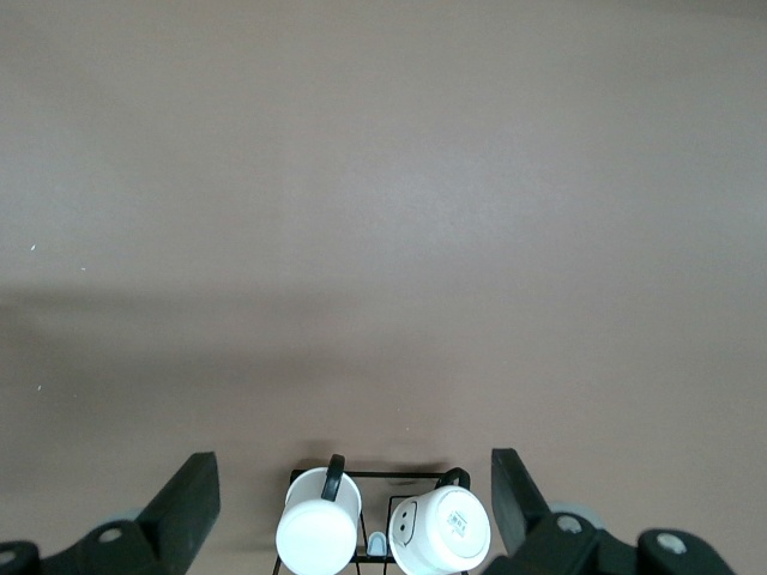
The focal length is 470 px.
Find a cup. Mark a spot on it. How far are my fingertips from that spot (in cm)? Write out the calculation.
Where the fingertips would meet: pixel (356, 458), depth ~ 16.4 cm
Cup: pixel (324, 502), depth ~ 48.1 cm
Forward = object depth - fingertip depth = 48.1 - 16.4 = 31.7 cm
Right of the fingertips ~ -5.4 cm
Down from the fingertips ~ 16.3 cm
Total distance = sqrt(forward**2 + right**2 + down**2) = sqrt(31.7**2 + (-5.4)**2 + 16.3**2) = 36.1 cm
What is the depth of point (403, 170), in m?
0.603
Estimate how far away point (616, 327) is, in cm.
64.1
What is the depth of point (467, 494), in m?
0.510
